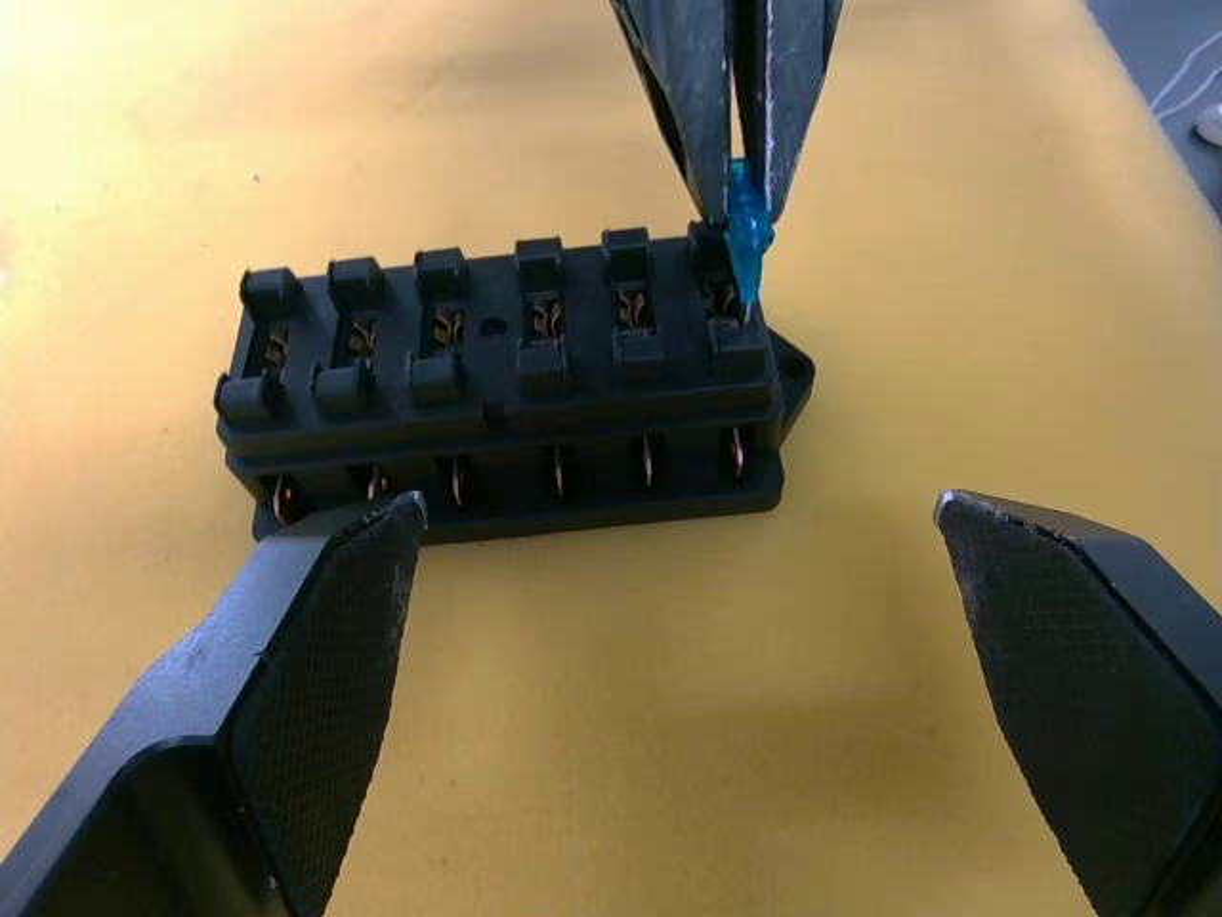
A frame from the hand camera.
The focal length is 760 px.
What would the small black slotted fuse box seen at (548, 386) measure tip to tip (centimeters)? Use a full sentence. Taking its longest dimension, the small black slotted fuse box seen at (548, 386) measures about 10.1 centimeters.
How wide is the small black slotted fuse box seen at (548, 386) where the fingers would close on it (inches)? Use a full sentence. The small black slotted fuse box seen at (548, 386) is approximately 1.9 inches in width.
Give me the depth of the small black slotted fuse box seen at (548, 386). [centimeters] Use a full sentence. The small black slotted fuse box seen at (548, 386) sits 11.5 centimeters from the camera.
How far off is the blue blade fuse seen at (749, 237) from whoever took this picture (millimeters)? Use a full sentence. From where the picture was taken, the blue blade fuse seen at (749, 237) is about 111 millimeters away.
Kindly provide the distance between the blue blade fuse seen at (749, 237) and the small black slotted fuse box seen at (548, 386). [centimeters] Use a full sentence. distance from the blue blade fuse seen at (749, 237) to the small black slotted fuse box seen at (548, 386) is roughly 3.7 centimeters
